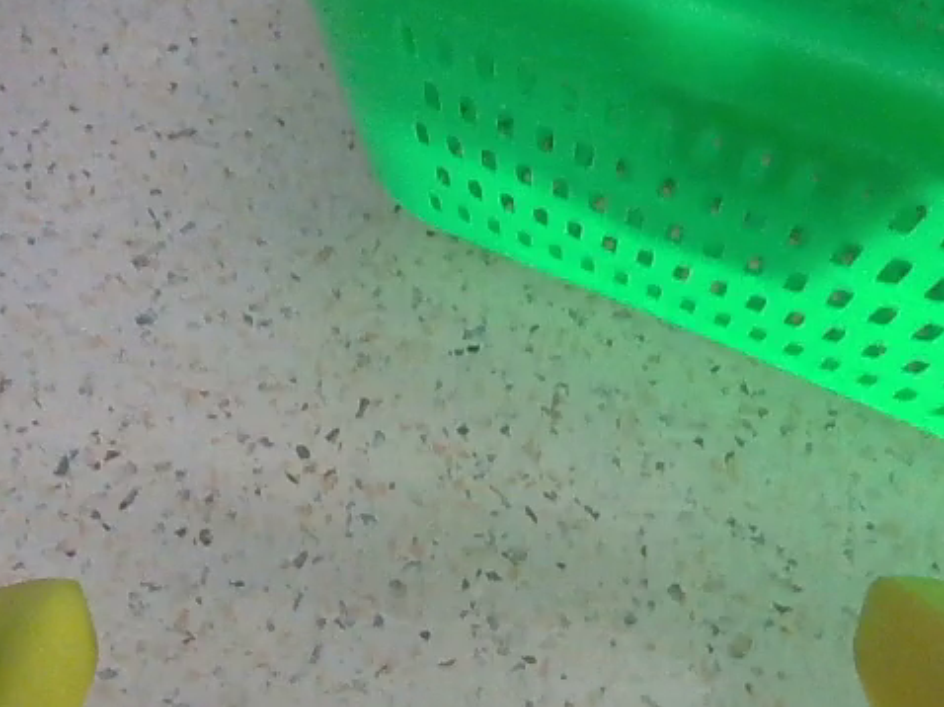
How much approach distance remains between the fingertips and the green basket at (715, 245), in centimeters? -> 6.5
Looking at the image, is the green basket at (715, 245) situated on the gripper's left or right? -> right
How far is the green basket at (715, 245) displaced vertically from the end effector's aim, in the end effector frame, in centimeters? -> up 2.4
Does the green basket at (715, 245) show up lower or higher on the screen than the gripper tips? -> higher
